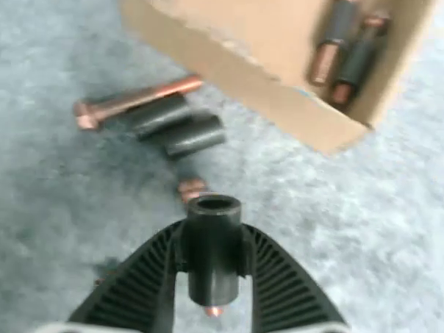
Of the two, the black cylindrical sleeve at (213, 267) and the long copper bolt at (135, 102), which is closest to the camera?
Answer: The black cylindrical sleeve
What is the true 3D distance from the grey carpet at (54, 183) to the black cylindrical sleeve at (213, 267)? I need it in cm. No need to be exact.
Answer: 11 centimetres
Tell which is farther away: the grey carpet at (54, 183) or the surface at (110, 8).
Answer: The surface at (110, 8)
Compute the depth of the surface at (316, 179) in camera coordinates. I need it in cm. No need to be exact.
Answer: 20 centimetres
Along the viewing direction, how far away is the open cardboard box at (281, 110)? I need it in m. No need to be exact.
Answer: 0.19 metres
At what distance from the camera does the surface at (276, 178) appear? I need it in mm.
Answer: 199 millimetres
